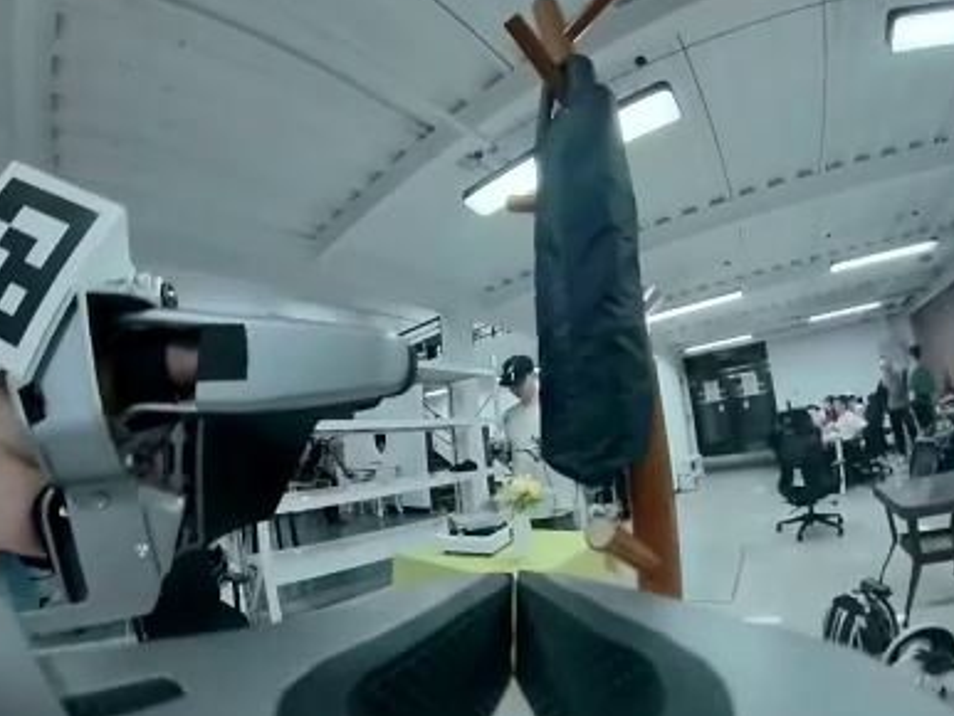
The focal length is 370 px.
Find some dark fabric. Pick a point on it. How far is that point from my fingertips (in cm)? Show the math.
Where the fingertips would meet: at (491, 564), depth: about 10.7 cm
Dark fabric: at (599, 393), depth: about 18.3 cm
Forward = object depth - fingertip depth = 18.3 - 10.7 = 7.6 cm
Right of the fingertips: about 4.9 cm
Down from the fingertips: about -5.1 cm
Distance = sqrt(forward^2 + right^2 + down^2) = sqrt(7.6^2 + 4.9^2 + (-5.1)^2) = 10.4 cm
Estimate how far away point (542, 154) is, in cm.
22.4
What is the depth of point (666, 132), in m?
1.809
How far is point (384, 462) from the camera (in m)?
5.436
